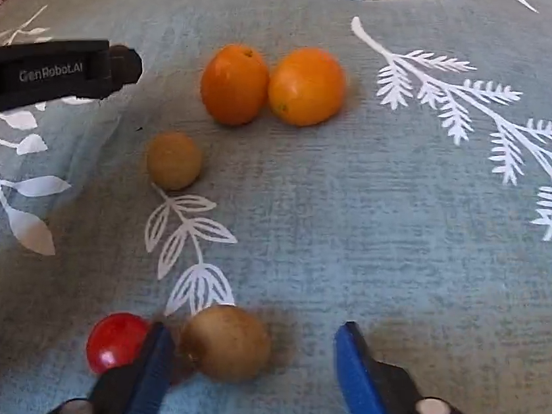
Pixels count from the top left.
A person facing the same way as the camera: which side of the red tomato at [114, 341] is the yellowish fruit at [227, 341] on for them, left or right?
Answer:
right
Seen by the camera, which item is not farther left, the yellowish fruit at [227, 341] or the red tomato at [114, 341]?
Answer:
the yellowish fruit
